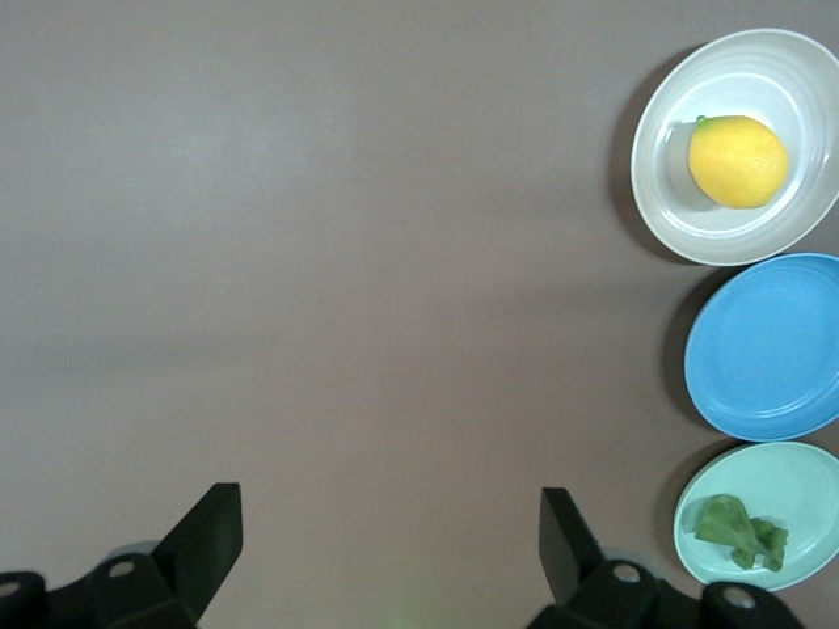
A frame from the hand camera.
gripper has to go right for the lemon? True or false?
True.
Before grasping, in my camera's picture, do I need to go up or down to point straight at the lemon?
The gripper should go up.
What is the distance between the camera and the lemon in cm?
The camera is 40.9 centimetres from the lemon.
